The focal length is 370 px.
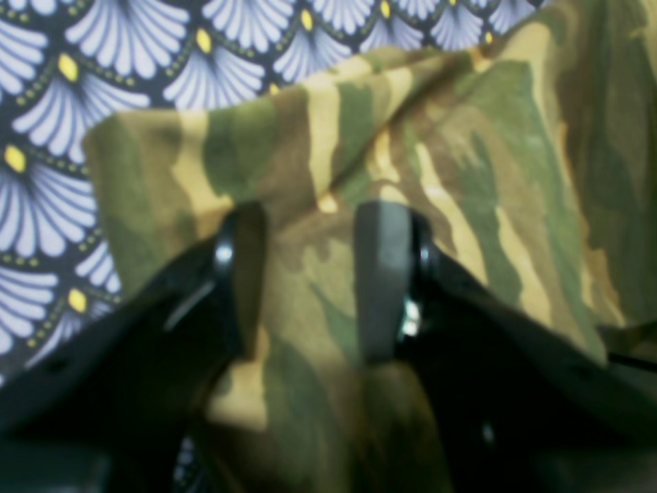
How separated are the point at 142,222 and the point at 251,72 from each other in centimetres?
5.3

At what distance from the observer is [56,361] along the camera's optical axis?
5.9cm

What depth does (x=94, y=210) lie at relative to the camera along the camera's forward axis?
0.09 metres

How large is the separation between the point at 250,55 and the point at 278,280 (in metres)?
0.07

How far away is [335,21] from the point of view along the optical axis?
4.63 inches

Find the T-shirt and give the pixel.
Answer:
(486, 172)

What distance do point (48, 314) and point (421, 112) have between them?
4.58 inches

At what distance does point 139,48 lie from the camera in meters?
0.09

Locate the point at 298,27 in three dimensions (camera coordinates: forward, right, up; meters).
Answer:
(0.113, -0.009, 0.066)

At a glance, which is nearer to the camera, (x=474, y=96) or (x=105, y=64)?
(x=105, y=64)

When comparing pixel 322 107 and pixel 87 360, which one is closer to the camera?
pixel 87 360

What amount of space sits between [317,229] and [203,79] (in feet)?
0.17

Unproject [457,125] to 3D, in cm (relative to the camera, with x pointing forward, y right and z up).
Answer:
(11.7, 4.0, 3.7)

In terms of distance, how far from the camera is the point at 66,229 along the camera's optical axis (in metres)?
0.09

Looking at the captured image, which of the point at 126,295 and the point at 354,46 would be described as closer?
the point at 126,295

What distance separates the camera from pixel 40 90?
3.35 inches

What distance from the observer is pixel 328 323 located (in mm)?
99

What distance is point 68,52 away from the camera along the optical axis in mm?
87
